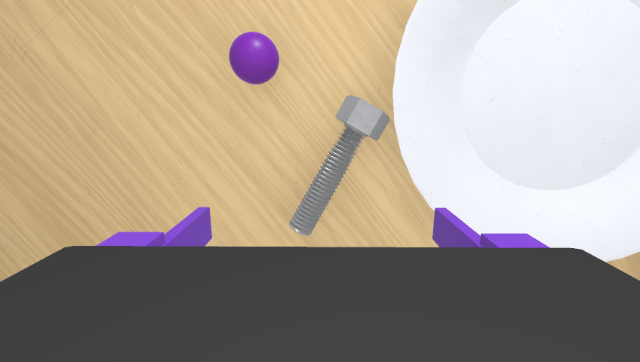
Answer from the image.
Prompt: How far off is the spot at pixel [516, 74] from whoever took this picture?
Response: approx. 9.0 in

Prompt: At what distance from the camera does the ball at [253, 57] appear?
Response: approx. 8.1 in

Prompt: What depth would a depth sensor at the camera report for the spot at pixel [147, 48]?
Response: approx. 9.5 in

